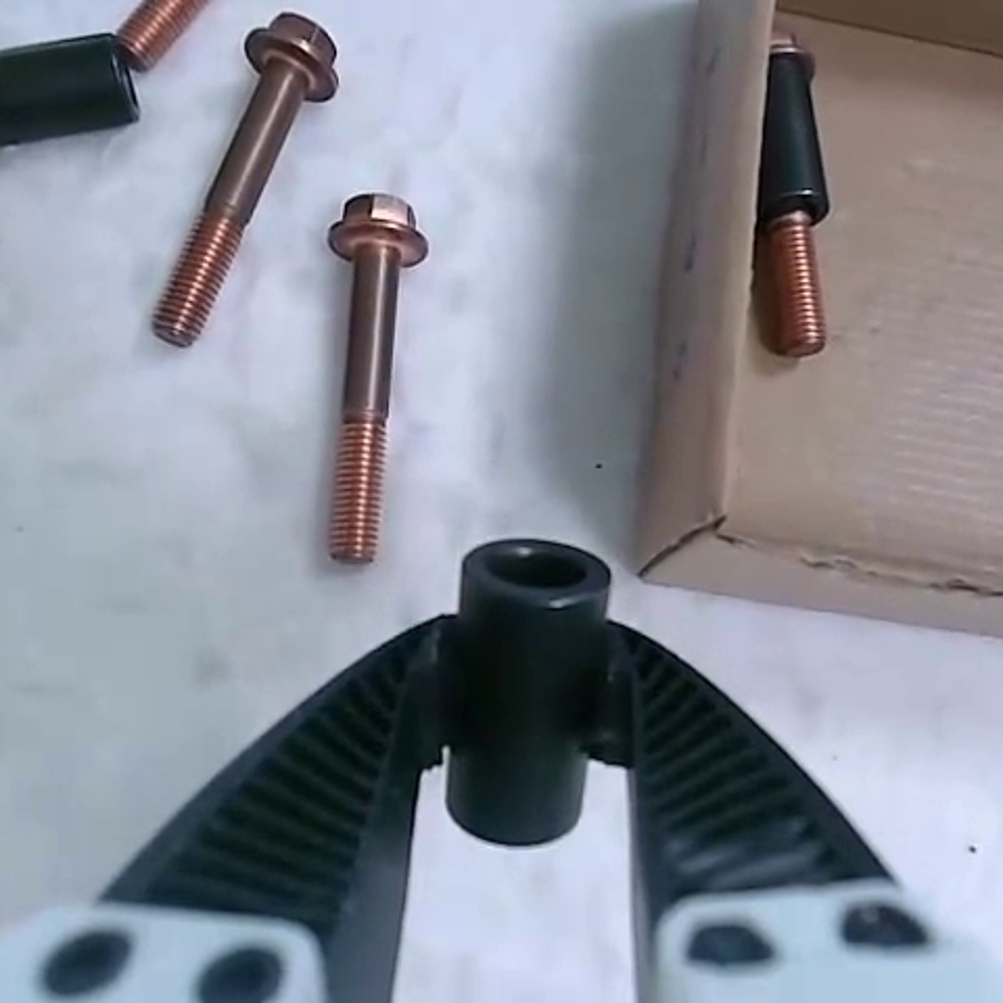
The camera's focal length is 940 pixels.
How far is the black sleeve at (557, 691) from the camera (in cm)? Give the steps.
Real size ~ 2.5 cm
Edge pixels: (435, 695), (627, 689)
Size in the image = sqrt((627 - 435)**2 + (695 - 689)**2) = 192 px
Distance from the camera = focal length * real size / size in the image = 940 * 2.5 / 192 = 12.2 cm
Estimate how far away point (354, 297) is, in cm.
19.4
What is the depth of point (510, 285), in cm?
20.8
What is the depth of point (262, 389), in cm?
19.5
